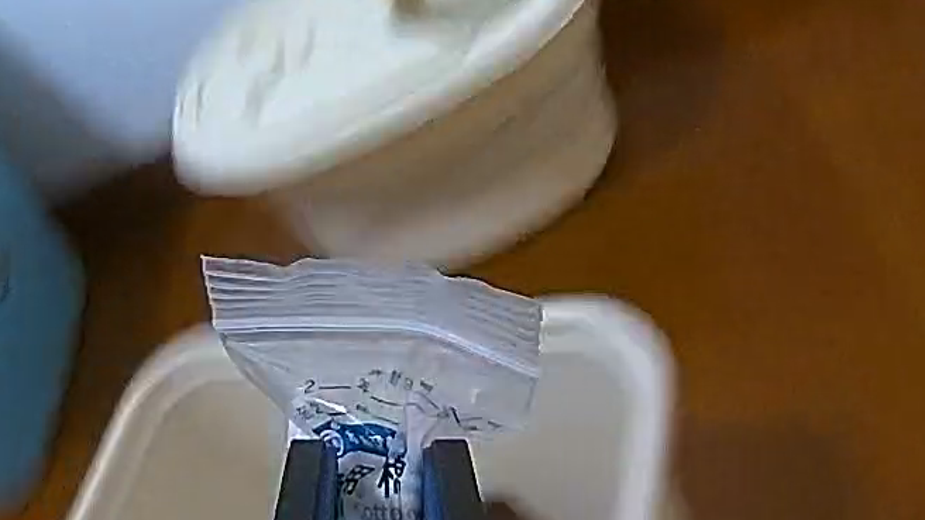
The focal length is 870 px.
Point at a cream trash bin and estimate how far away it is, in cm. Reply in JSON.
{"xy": [416, 102], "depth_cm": 55.6}
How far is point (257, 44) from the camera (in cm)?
69.6
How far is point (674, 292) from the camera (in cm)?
57.1
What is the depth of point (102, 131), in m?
0.958
